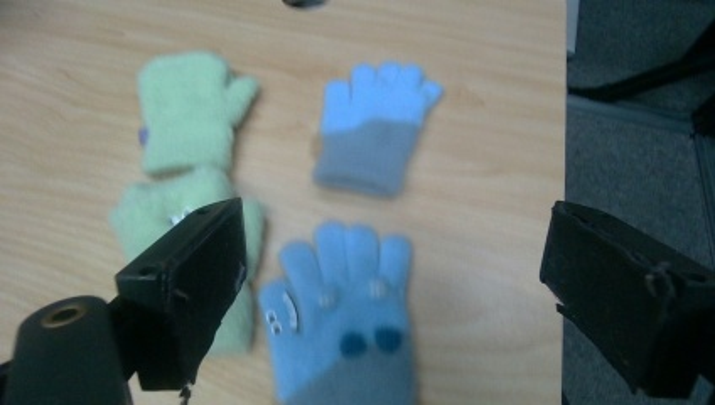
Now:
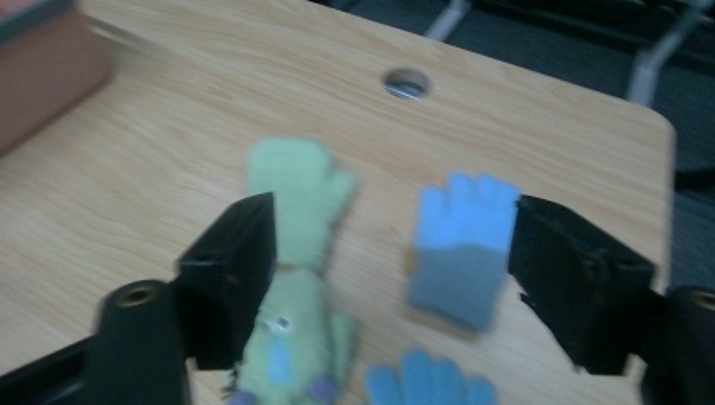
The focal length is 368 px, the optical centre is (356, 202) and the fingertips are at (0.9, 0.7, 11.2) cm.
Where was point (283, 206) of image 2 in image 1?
[179, 115]
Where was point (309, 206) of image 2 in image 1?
[207, 112]
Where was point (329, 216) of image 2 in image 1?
[230, 119]
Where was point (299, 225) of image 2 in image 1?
[197, 129]
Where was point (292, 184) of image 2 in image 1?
[188, 94]
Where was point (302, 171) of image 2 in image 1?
[198, 81]
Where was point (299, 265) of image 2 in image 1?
[200, 164]
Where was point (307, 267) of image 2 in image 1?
[209, 163]
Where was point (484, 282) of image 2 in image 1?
[392, 150]
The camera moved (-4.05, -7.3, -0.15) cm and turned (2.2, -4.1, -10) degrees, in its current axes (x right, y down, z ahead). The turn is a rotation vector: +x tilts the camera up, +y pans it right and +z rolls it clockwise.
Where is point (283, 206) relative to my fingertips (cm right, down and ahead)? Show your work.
Match in image 1: (179, 115)
Lens distortion: small
Corrected for the turn = (179, 115) rotated by (-2.2, 4.1, 10) degrees = (227, 106)
Parallax in y = 106 − 206 = -100 px
Pixels from centre = 106 − 202 = -96 px
Depth = (focal length × move down − pixels from centre × move ahead) ÷ parallax = (368 × (-7.3) − (-96) × (-0.15)) ÷ (-100) = (-2686.4 − 14.4) ÷ (-100) = -2700.8 ÷ (-100) = 27.0 cm
Right of the camera = (x − centre x) × depth ÷ focal length = (283 − 356) × 27.0 ÷ 368 = -5.4 cm
Down from the camera = (y − centre y) × depth ÷ focal length = (206 − 202) × 27.0 ÷ 368 = 0.3 cm
Offset = (right, down, depth) − fingertips = (-5.4, 0.3, 27.0) − (0.9, 0.7, 11.2) = (-6.3, -0.4, 15.8) cm
Between the fingers? no
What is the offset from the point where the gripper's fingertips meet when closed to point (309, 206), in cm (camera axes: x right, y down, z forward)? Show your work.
Match in image 1: (207, 112)
Lens distortion: small
Corrected for the turn = (207, 112) rotated by (-2.2, 4.1, 10) degrees = (254, 107)
Parallax in y = 107 − 206 = -99 px
Pixels from centre = 107 − 202 = -95 px
Depth = (focal length × move down − pixels from centre × move ahead) ÷ parallax = (368 × (-7.3) − (-95) × (-0.15)) ÷ (-99) = (-2686.4 − 14.25) ÷ (-99) = -2700.65 ÷ (-99) = 27.3 cm
Right of the camera = (x − centre x) × depth ÷ focal length = (309 − 356) × 27.3 ÷ 368 = -3.5 cm
Down from the camera = (y − centre y) × depth ÷ focal length = (206 − 202) × 27.3 ÷ 368 = 0.3 cm
Offset = (right, down, depth) − fingertips = (-3.5, 0.3, 27.3) − (0.9, 0.7, 11.2) = (-4.4, -0.4, 16.1) cm
Between the fingers? no
